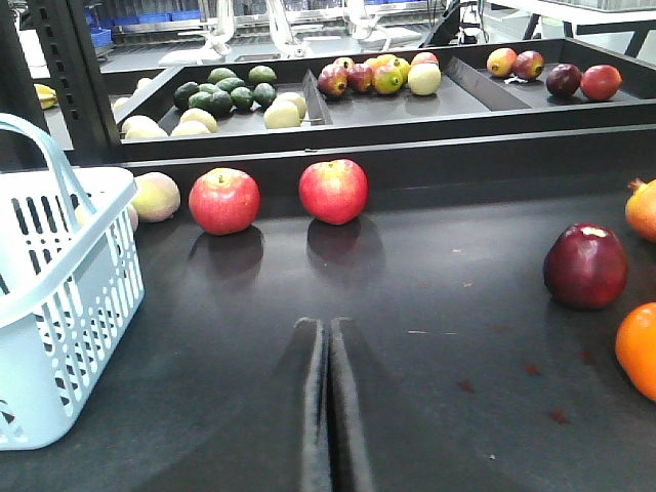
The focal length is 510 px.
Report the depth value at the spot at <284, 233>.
I'd say 73.0cm.
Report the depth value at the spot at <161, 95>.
I'd say 130.4cm.
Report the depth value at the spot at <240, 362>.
I'd say 49.7cm.
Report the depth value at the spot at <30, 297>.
I'd say 35.1cm.
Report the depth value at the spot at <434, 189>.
I'd say 82.9cm.
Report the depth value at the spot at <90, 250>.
I'd say 45.3cm.
